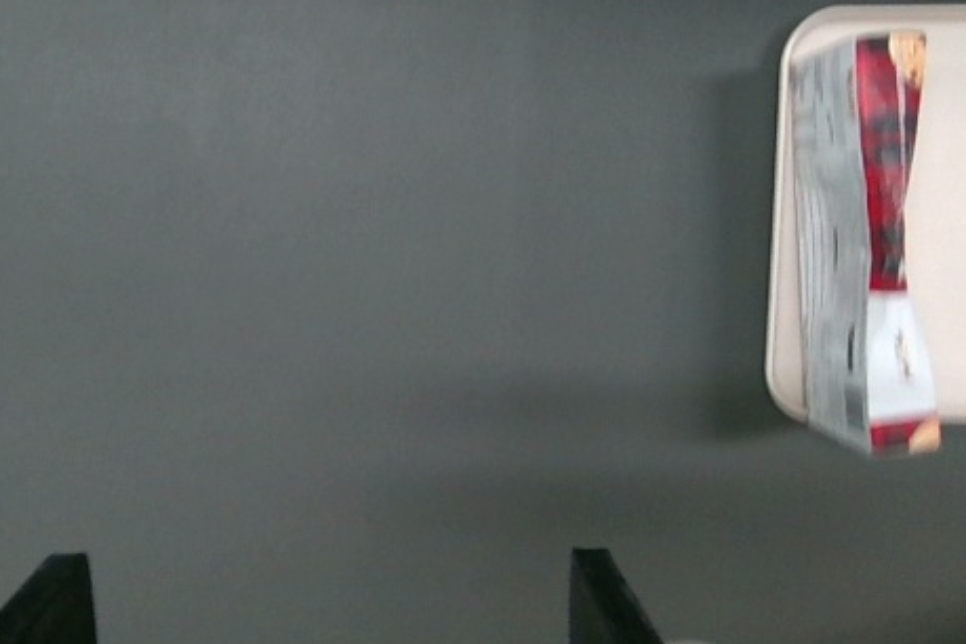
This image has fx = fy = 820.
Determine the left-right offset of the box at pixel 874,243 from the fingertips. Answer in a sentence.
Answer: Measured sideways from the fingers, the position of the box at pixel 874,243 is 29.6 cm to the right.
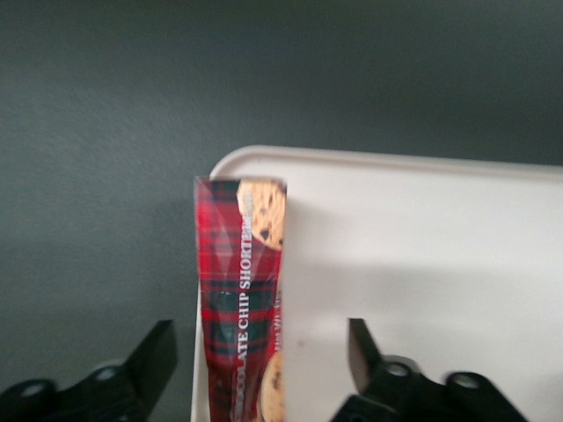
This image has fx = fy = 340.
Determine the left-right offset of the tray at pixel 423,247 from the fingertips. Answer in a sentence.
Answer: Measured sideways from the fingers, the position of the tray at pixel 423,247 is 11.3 cm to the right.
